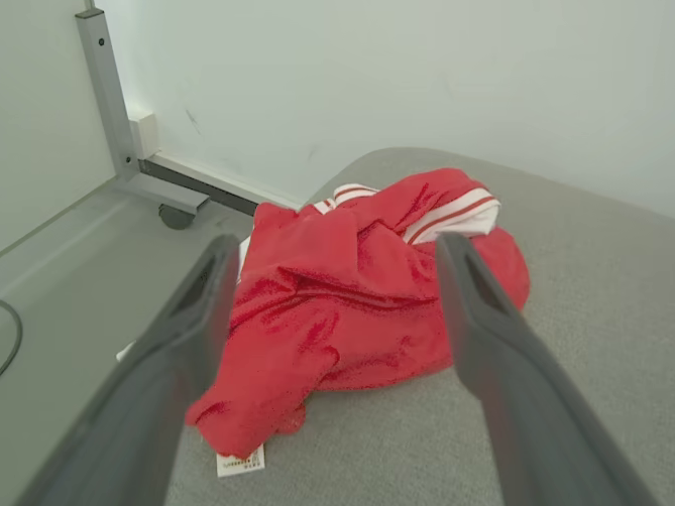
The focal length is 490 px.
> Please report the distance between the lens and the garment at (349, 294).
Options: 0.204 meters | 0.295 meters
0.295 meters
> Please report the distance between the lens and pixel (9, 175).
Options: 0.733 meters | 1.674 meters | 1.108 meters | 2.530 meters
0.733 meters
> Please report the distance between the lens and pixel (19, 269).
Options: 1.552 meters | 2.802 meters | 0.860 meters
0.860 meters
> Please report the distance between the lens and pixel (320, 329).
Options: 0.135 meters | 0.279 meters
0.279 meters
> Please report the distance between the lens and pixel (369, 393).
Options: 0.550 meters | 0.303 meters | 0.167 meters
0.303 meters
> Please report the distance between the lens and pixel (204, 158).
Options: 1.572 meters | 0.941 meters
0.941 meters
